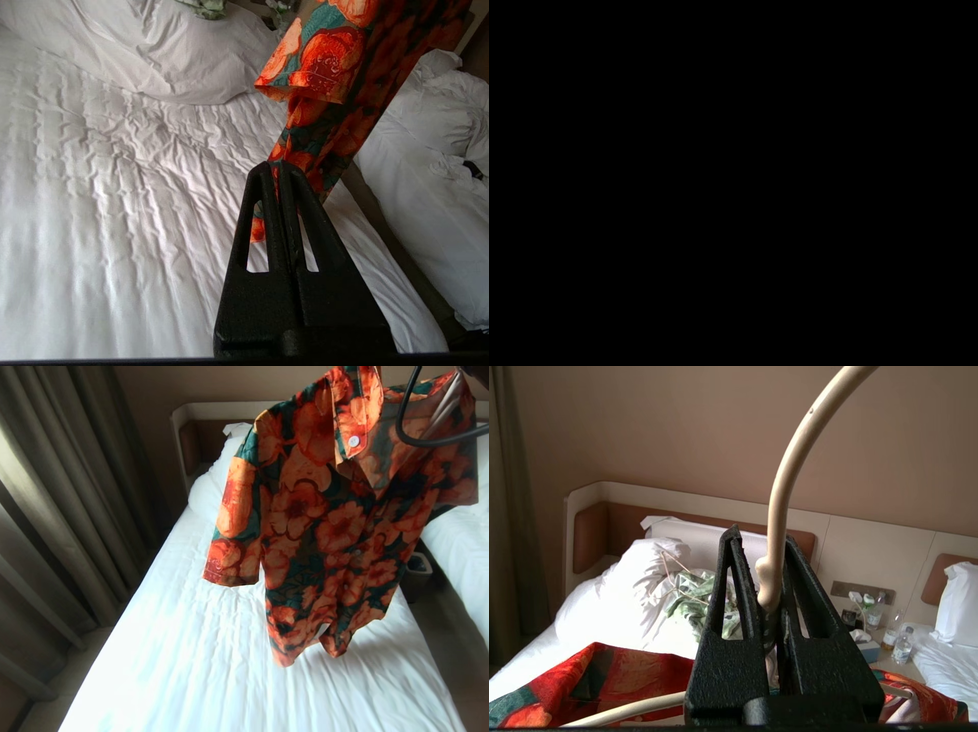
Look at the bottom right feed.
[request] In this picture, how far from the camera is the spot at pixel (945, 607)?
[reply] 5.6 feet
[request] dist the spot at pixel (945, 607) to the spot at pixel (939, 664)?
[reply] 1.1 feet
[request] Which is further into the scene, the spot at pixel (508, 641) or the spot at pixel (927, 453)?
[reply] the spot at pixel (508, 641)
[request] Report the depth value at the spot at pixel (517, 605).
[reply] 6.5 feet
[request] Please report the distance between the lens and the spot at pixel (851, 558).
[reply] 5.7 feet
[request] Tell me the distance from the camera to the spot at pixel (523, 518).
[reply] 6.2 feet
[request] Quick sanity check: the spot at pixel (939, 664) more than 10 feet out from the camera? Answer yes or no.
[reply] no
